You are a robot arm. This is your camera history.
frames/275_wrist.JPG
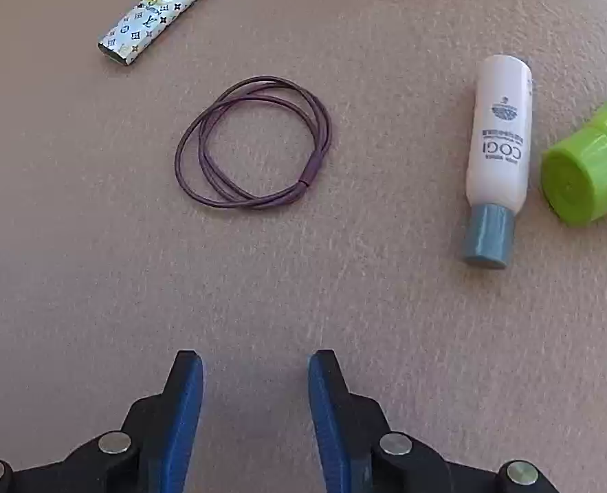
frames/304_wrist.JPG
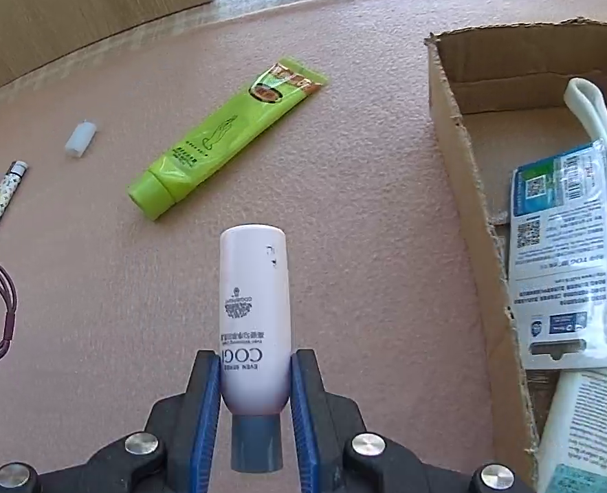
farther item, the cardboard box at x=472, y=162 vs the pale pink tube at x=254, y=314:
The cardboard box.
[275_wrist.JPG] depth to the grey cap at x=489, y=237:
4.9 inches.
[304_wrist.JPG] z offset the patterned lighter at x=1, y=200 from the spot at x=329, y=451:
9.1 inches.
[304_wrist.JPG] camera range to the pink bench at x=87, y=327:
9.5 inches.
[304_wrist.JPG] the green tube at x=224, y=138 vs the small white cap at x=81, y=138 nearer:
The green tube.
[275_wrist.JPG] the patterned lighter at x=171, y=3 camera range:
6.4 inches.
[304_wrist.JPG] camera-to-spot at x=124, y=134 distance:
12.3 inches.
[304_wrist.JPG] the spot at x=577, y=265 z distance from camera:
6.2 inches.
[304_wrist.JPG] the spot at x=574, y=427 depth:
5.3 inches.
